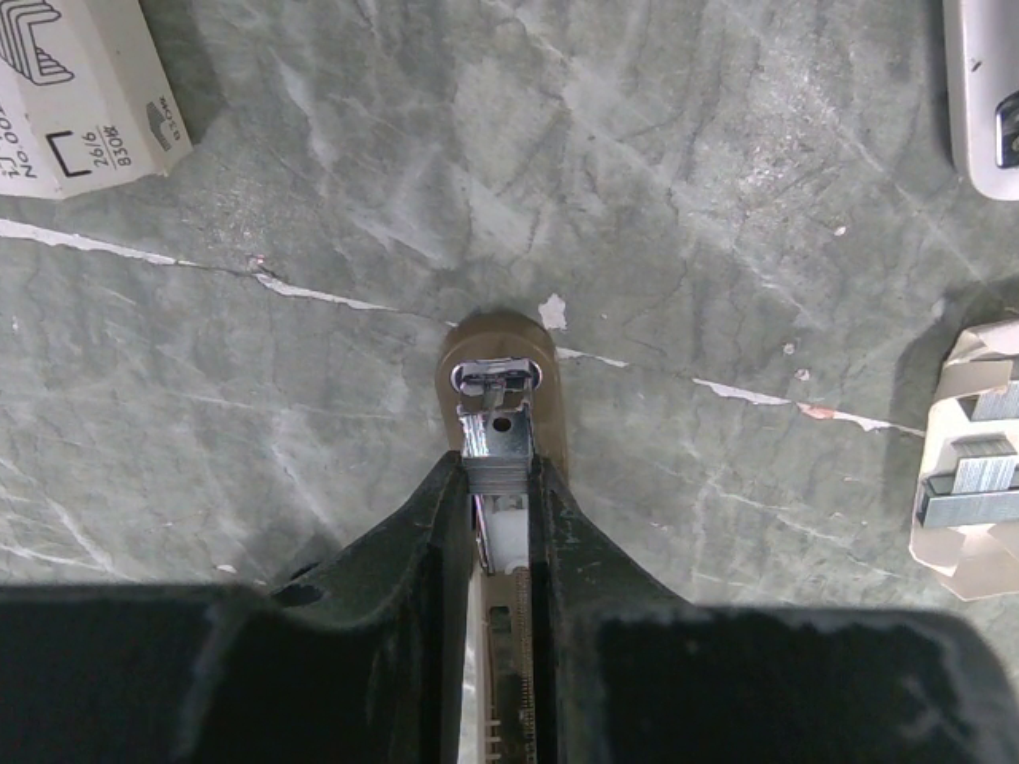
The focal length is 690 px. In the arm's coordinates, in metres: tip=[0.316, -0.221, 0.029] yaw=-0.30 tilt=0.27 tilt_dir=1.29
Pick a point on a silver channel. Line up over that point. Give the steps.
Silver channel: at (500, 441)
Spot straight below the gripper: (505, 436)
Error right in the picture ≈ -0.001 m
Error up in the picture ≈ 0.000 m
Picture right, in the arm's axes = (cos(yaw), sin(yaw)) = (cos(-0.30), sin(-0.30)) = (0.955, -0.296)
Picture up, in the arm's axes = (-sin(yaw), cos(yaw)) = (0.296, 0.955)
Move = error right × picture right + error up × picture up = -0.001 × (0.955, -0.296) + 0.000 × (0.296, 0.955) = (-0.001, 0.000) m
Target = tip + move = (0.316, -0.221) + (-0.001, 0.000) = (0.315, -0.221) m
Length of the move = √((-0.001)² + 0.000²) = 0.001 m
Lined up already (within 0.02 m)? 0.001 < 0.02, so yes
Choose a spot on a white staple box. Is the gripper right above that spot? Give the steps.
White staple box: at (50, 88)
Spot straight below the gripper: (505, 436)
Error right in the picture ≈ -0.066 m
Error up in the picture ≈ 0.078 m
Picture right, in the arm's axes = (cos(yaw), sin(yaw)) = (cos(-0.30), sin(-0.30)) = (0.955, -0.296)
Picture up, in the arm's axes = (-sin(yaw), cos(yaw)) = (0.296, 0.955)
Move = error right × picture right + error up × picture up = -0.066 × (0.955, -0.296) + 0.078 × (0.296, 0.955) = (-0.040, 0.094) m
Target = tip + move = (0.316, -0.221) + (-0.040, 0.094) = (0.276, -0.127) m
Length of the move = √((-0.040)² + 0.094²) = 0.102 m
Lined up (within 0.02 m)? 0.102 ≥ 0.02, so no
